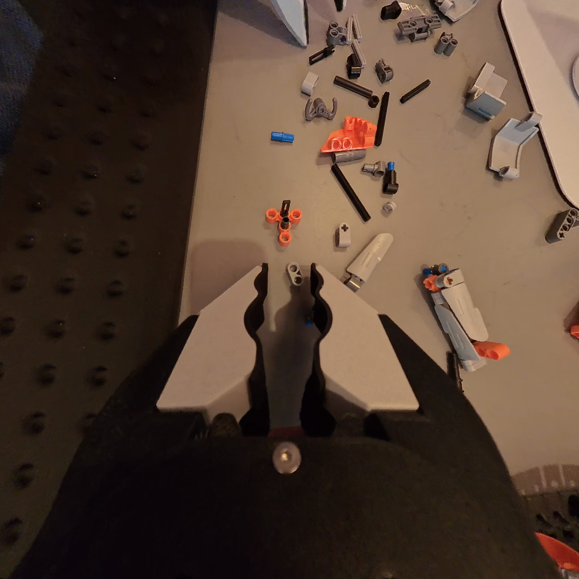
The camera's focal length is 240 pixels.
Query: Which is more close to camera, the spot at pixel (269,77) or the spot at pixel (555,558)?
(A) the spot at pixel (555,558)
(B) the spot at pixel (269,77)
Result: (A)
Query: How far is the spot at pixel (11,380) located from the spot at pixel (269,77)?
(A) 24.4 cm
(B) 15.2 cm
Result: (A)
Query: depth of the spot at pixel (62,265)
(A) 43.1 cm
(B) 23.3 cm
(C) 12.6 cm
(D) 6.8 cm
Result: (C)
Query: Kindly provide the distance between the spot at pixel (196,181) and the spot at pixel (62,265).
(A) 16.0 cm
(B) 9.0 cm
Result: (B)
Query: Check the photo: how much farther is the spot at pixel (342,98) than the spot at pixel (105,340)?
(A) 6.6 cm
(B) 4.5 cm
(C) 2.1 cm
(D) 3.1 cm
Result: (A)
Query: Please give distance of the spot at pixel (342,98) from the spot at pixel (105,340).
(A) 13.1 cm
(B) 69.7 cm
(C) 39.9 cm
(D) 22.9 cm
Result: (D)
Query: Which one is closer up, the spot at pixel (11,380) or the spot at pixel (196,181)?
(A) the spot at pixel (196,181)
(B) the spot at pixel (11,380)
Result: (B)
